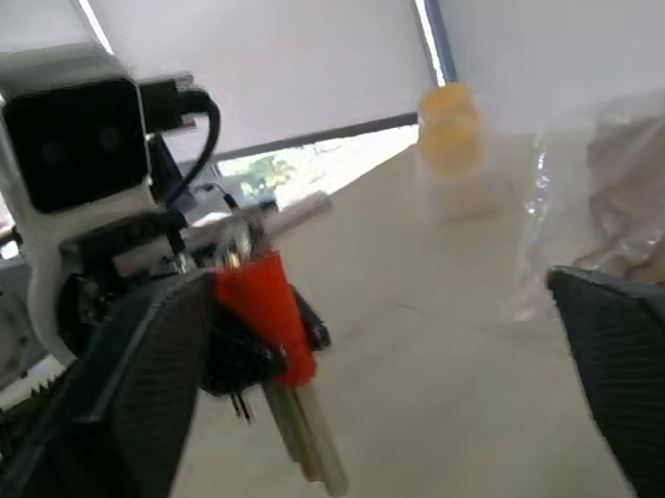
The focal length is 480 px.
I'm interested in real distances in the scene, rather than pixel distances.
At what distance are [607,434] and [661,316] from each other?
0.025 m

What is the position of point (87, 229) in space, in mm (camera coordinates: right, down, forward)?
(-82, -7, 157)

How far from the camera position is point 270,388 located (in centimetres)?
13.7

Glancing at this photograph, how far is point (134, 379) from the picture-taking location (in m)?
0.062

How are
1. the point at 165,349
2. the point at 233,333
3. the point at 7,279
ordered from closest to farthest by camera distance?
1. the point at 165,349
2. the point at 233,333
3. the point at 7,279

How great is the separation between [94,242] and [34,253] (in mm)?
26

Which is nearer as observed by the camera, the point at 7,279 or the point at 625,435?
the point at 625,435

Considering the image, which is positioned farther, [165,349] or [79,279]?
[79,279]

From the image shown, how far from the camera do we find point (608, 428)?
0.266ft

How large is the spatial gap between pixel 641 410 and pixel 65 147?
0.153m

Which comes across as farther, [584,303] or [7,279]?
[7,279]

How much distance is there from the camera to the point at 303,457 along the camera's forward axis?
148mm

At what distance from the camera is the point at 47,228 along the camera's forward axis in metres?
0.149

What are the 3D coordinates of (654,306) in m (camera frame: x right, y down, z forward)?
(0.048, 0.009, 0.072)

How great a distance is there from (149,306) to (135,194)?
0.105 metres

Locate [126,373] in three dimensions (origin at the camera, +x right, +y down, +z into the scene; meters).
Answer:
(-0.027, 0.016, 0.061)

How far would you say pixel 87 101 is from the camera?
5.46 inches

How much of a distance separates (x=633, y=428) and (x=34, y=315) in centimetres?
17.8

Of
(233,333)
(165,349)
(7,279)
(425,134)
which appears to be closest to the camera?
(165,349)

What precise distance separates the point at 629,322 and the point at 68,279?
0.509 ft

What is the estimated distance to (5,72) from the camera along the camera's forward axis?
134 mm

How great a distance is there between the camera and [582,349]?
9.0 centimetres

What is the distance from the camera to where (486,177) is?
0.451m
